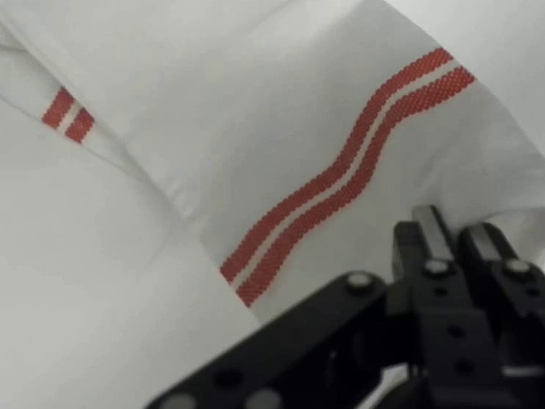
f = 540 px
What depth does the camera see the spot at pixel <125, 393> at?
36.0 centimeters from the camera.
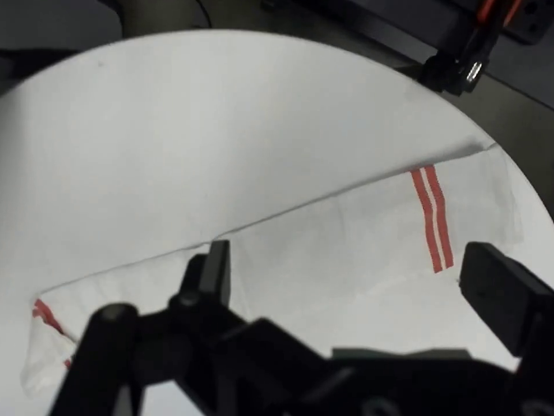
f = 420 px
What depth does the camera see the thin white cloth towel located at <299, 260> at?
52.1 centimeters from the camera.
